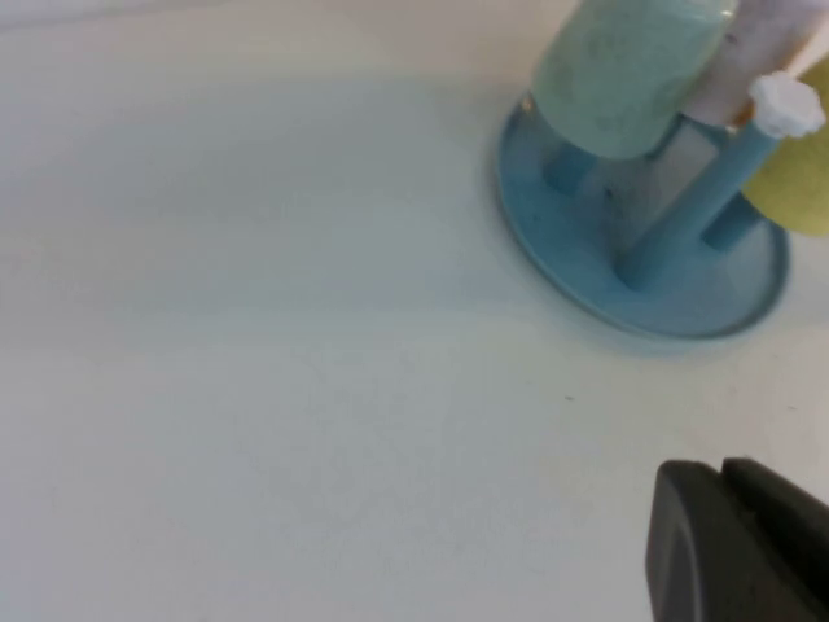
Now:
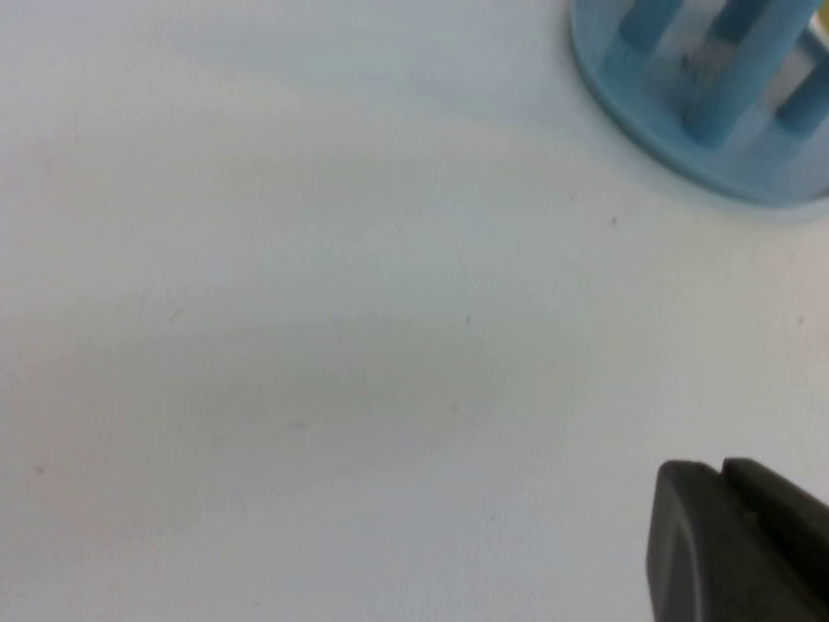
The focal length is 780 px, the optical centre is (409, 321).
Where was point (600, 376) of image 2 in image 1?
[567, 576]
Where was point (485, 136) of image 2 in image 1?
[432, 332]
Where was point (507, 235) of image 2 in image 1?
[466, 442]
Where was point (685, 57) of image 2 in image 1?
[608, 188]
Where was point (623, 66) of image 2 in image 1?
[550, 215]
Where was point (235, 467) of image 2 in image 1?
out of view
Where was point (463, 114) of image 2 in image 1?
[408, 312]
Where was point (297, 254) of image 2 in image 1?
[280, 524]
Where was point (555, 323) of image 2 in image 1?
[521, 529]
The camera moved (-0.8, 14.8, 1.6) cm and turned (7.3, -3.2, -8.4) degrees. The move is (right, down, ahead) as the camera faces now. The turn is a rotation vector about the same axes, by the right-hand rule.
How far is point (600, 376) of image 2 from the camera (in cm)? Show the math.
Match in image 1: (567, 576)
Lens distortion: small
Corrected for the turn = (567, 576) rotated by (-7.3, 3.2, 8.4) degrees = (573, 721)
Shift in y = 721 − 376 = 345 px
Pixels from centre = 721 − 321 = 400 px
Depth = (focal length × move down − pixels from centre × move ahead) ÷ shift = (780 × 14.8 − 400 × 1.6) ÷ 345 = (11544 − 640) ÷ 345 = 10904 ÷ 345 = 31.6 cm
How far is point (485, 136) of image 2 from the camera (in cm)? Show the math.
Match in image 1: (432, 332)
Lens distortion: small
Corrected for the turn = (432, 332) rotated by (-7.3, 3.2, 8.4) degrees = (467, 439)
Shift in y = 439 − 136 = 303 px
Pixels from centre = 439 − 321 = 118 px
Depth = (focal length × move down − pixels from centre × move ahead) ÷ shift = (780 × 14.8 − 118 × 1.6) ÷ 303 = (11544 − 188.8) ÷ 303 = 11355.2 ÷ 303 = 37.5 cm
